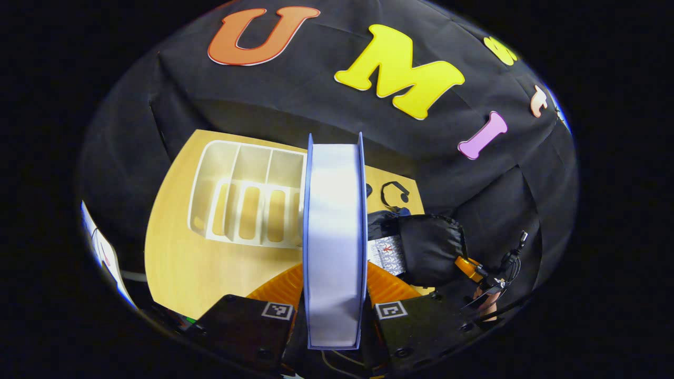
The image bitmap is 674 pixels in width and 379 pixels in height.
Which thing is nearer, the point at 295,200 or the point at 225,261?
the point at 225,261

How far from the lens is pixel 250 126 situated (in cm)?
49.2

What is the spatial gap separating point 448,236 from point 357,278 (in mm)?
402

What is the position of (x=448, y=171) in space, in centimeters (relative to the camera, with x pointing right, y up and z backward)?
(53.9, 11.4, -67.0)

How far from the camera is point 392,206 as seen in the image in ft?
2.216

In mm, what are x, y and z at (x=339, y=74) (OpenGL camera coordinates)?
(11, 370, -358)

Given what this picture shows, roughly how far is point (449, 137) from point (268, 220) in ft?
2.446

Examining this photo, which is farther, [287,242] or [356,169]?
[287,242]

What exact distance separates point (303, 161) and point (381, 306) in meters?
0.386

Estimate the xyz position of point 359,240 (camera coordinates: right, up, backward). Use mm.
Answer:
(15, -35, -102)

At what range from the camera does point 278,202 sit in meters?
0.486

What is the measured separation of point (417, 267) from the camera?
0.434 meters

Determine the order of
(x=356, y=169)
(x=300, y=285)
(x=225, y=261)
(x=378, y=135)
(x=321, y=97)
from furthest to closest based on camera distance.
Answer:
(x=378, y=135)
(x=321, y=97)
(x=225, y=261)
(x=356, y=169)
(x=300, y=285)

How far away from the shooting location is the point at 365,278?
0.090 m

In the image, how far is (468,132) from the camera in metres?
0.490

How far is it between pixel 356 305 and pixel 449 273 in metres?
0.447

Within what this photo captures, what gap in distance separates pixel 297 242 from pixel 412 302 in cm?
41.0

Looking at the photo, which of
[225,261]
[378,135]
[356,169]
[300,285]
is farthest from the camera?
[378,135]

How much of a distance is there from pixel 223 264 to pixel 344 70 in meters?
0.672

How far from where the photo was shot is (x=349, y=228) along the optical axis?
0.344 feet

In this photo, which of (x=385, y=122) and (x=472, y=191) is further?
(x=472, y=191)

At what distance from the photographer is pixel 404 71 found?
334 millimetres

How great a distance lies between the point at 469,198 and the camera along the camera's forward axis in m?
0.693
